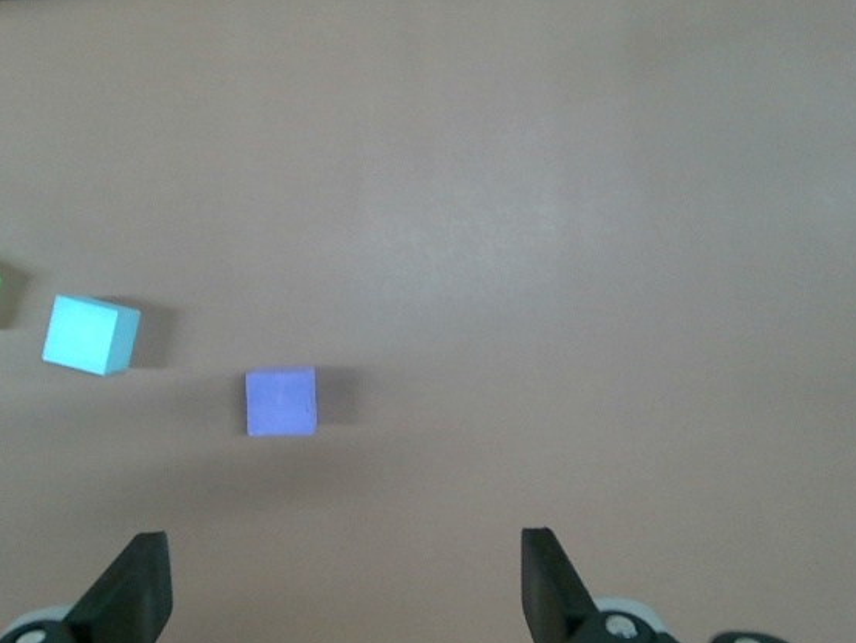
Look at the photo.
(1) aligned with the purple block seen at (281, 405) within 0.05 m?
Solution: nope
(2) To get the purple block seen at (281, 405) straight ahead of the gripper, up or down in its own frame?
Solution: down
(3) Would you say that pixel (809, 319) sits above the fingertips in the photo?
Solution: yep
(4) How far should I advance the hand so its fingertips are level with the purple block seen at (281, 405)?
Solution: 0.386 m
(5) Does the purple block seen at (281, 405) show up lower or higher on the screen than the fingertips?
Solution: higher
